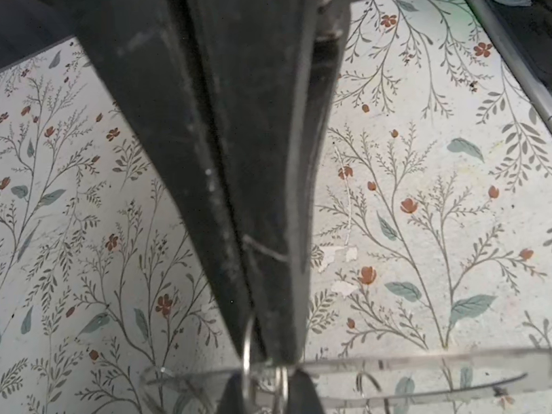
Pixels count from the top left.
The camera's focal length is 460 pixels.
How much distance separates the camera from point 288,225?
~8.1 cm.
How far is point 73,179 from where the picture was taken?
~48.8 cm.
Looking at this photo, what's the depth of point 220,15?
~6.5 cm.
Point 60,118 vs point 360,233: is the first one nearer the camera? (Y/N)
N.
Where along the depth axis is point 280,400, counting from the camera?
~10.0 cm.
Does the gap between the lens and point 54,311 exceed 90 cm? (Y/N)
N.
